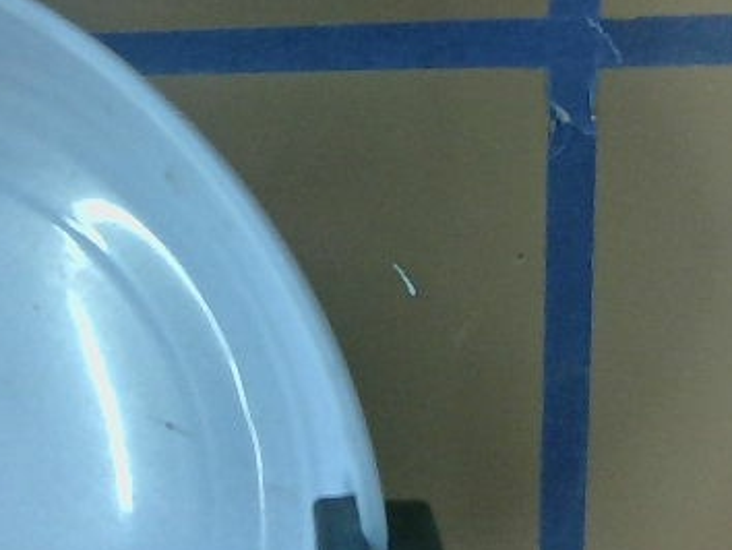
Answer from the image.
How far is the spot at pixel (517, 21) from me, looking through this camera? 19.7 centimetres
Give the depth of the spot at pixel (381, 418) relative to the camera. 22.7 centimetres
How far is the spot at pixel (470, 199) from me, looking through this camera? 20.9 centimetres
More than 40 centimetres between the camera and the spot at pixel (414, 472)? no
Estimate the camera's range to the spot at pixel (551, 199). 20.6 centimetres
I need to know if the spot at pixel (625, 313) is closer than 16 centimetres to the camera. no
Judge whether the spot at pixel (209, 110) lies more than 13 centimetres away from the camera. yes
